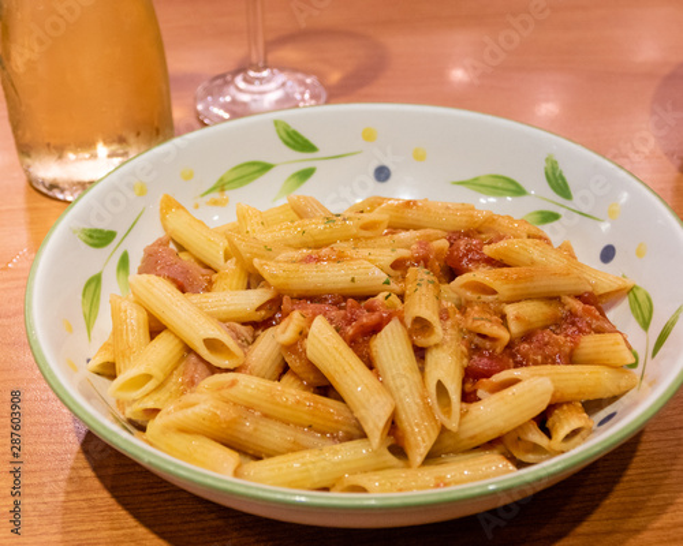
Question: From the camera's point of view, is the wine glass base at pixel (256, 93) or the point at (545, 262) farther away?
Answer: The wine glass base at pixel (256, 93) is more distant.

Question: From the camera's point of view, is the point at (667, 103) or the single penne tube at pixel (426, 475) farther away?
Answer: The point at (667, 103) is more distant.

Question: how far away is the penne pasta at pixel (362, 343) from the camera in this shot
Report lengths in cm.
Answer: That's 34.8 centimeters.

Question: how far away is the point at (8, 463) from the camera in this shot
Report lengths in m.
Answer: It's roughly 0.350 meters from the lens.

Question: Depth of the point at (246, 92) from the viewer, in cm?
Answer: The point at (246, 92) sits about 56.4 centimeters away.

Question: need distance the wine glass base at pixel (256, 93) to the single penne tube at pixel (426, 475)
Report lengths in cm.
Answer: Just about 29.9 centimeters.

